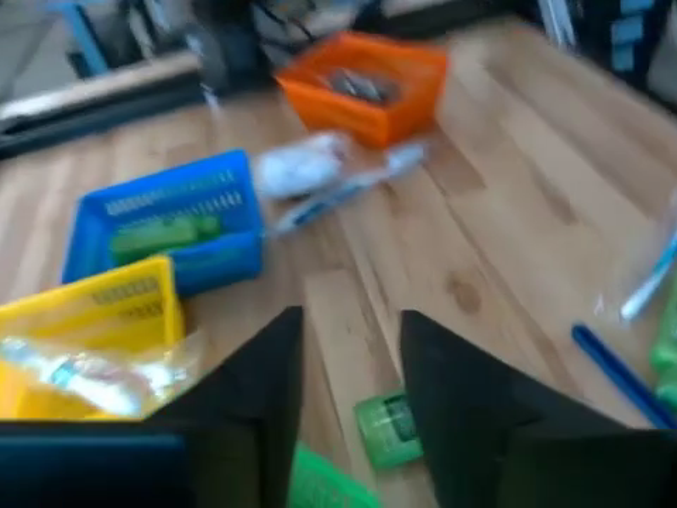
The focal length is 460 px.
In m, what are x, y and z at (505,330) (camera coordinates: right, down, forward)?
(0.111, 0.051, 0.310)

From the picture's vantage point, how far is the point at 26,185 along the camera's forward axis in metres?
0.533

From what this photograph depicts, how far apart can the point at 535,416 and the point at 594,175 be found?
1.304 ft

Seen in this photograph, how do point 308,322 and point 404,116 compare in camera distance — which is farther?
point 404,116

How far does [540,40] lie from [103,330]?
0.587 m

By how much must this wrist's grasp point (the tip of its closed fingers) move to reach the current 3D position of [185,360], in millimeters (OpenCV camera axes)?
(-89, 39, 138)

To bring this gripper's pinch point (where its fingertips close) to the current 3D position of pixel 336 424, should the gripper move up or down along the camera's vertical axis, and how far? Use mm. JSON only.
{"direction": "down", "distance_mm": 85}

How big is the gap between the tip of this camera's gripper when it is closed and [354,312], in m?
0.230

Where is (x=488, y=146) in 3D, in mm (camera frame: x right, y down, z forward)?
(143, -104, 447)

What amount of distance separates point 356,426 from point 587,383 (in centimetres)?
14.1

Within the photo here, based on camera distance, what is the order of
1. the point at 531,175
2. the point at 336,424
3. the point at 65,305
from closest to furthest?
the point at 336,424, the point at 65,305, the point at 531,175

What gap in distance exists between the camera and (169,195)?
1.334ft

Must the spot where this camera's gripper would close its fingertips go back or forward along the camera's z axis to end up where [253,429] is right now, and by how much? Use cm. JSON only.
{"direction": "back", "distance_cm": 5.5}

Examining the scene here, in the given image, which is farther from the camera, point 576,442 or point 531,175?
point 531,175

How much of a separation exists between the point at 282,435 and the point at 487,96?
19.95 inches

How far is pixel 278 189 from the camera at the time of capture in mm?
429

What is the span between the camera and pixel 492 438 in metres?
0.064

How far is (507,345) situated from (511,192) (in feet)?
0.500

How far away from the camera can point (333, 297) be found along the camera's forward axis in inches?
13.81

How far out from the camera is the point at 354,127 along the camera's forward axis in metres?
0.461

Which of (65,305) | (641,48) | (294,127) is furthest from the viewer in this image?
(641,48)

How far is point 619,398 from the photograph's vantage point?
0.270 metres

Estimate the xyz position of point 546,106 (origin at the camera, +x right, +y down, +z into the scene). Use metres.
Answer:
(0.212, -0.151, 0.478)

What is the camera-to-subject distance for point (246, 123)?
21.63 inches

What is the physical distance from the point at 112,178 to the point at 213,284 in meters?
0.243

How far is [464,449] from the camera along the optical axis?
2.87 inches

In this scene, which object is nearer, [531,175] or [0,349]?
[0,349]
